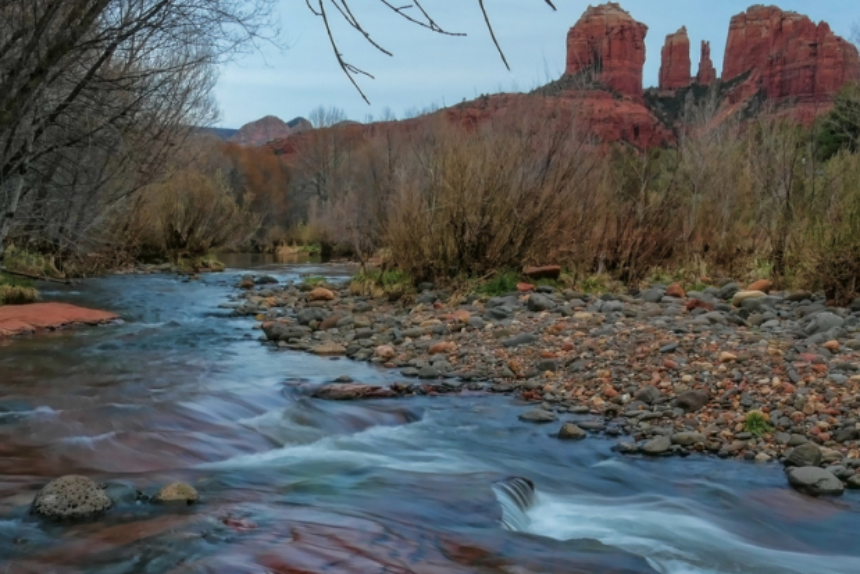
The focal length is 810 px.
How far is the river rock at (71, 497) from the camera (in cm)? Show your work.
Edge pixels: (31, 504), (112, 503)
Physical size ≈ 38.4 cm
Size in pixels = √((112 - 31)² + (504 - 503)²) = 81 px
Distance from the camera = focal length × physical size / size in pixels = 810 × 38.4 / 81 = 384.0 cm
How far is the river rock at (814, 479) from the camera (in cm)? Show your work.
Edge pixels: (788, 482), (843, 482)
Physical size ≈ 31.4 cm
Size in pixels = 843 - 788 = 55 px
Distance from the camera = focal length × physical size / size in pixels = 810 × 31.4 / 55 = 462.4 cm
